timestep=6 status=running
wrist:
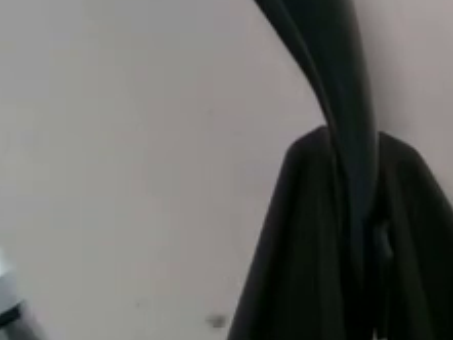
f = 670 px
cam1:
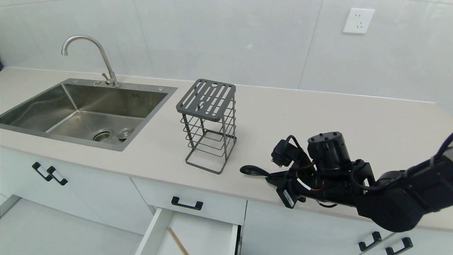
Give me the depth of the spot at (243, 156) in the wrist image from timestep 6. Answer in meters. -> ~0.135 metres
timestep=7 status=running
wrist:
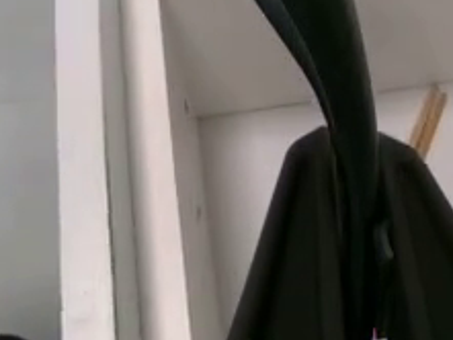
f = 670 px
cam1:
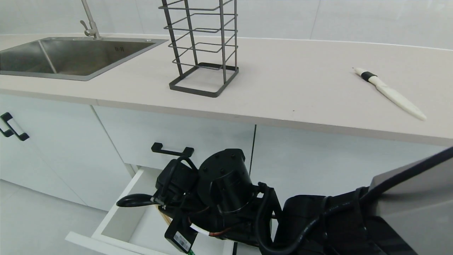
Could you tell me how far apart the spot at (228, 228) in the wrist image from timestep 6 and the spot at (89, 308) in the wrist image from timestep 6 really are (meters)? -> ~0.031 metres
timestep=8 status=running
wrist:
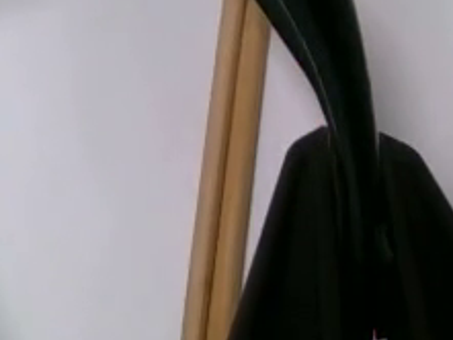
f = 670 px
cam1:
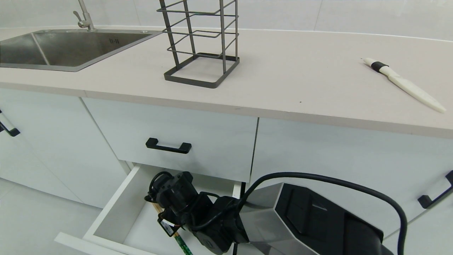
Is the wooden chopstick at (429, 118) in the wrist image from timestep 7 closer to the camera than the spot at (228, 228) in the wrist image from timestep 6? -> No
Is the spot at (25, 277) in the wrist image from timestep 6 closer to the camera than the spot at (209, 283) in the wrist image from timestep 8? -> Yes
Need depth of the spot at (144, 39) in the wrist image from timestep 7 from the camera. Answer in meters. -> ~0.292 metres
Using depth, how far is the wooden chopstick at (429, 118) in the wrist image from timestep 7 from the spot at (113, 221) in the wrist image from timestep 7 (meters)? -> ~0.213 metres
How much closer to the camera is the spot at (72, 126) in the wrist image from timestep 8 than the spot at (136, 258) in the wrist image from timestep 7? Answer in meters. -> 0.070 metres
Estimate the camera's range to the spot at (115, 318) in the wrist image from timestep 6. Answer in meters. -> ~0.133 metres
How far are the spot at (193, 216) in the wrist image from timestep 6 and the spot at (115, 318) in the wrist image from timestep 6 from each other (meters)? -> ~0.025 metres
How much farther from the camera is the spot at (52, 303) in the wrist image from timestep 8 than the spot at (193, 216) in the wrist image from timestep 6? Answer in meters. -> 0.050 metres
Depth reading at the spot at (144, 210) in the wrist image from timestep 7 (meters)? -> ~0.262 metres
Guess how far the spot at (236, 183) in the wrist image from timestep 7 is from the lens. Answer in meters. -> ~0.395 metres
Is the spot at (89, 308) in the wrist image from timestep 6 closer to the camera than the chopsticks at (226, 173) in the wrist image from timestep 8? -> Yes
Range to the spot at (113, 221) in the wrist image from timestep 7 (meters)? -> ~0.233 metres
